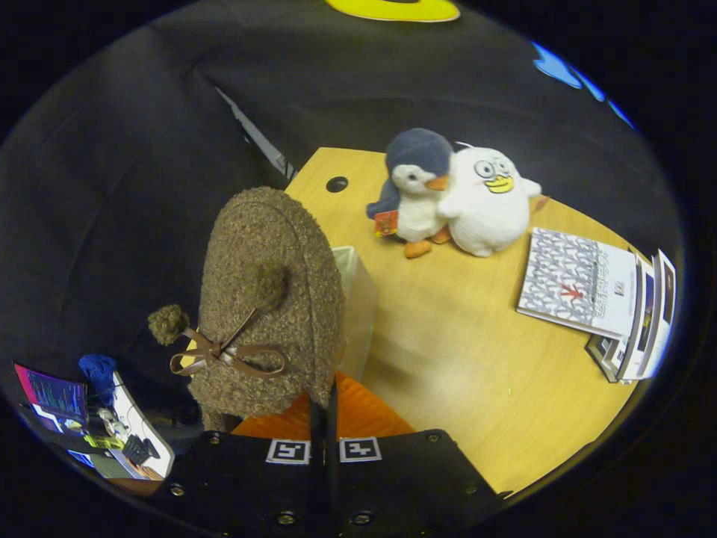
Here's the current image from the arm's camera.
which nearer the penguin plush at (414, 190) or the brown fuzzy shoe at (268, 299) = The brown fuzzy shoe
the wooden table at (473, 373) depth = 33.2 cm
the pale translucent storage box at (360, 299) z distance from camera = 31.2 cm
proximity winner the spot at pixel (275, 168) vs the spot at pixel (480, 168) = The spot at pixel (480, 168)
